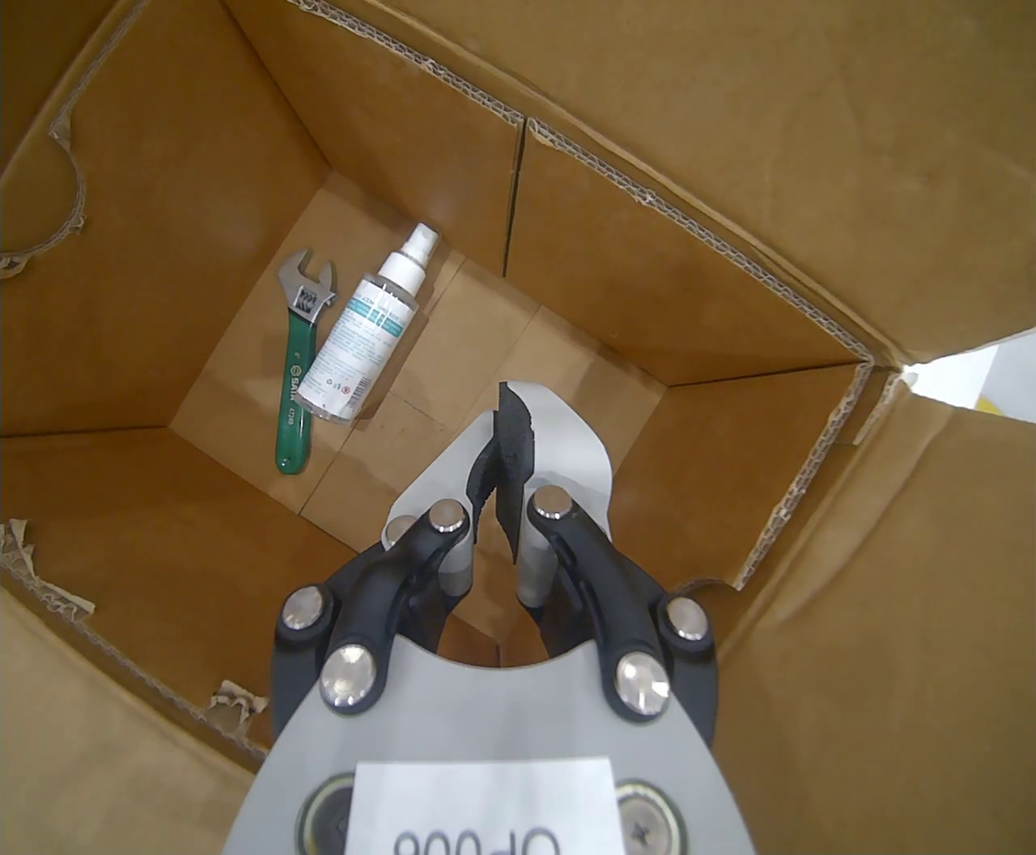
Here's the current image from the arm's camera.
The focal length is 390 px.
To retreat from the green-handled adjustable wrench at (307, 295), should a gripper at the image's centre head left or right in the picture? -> Right
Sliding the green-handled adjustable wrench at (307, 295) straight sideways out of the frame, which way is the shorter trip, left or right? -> Left
